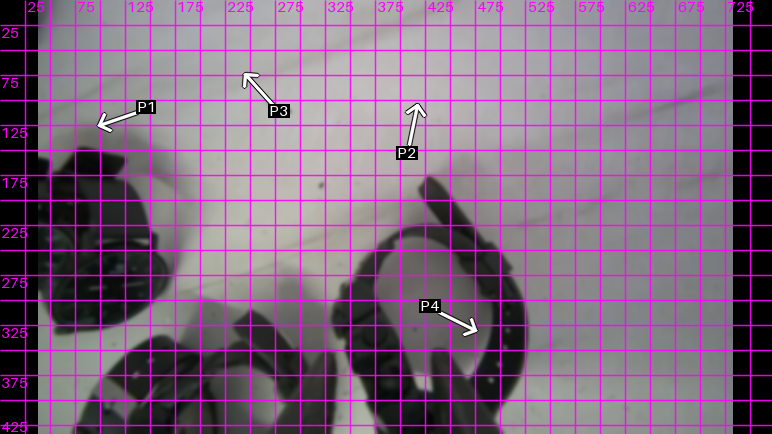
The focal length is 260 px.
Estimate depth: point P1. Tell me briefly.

Estimated at 6.1 in.

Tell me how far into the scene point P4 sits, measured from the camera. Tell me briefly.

About 5.0 in from the camera.

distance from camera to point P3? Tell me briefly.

5.8 in from the camera.

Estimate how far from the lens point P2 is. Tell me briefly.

Somewhere near 5.4 in.

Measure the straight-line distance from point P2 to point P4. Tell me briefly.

Approximately 4.2 in.

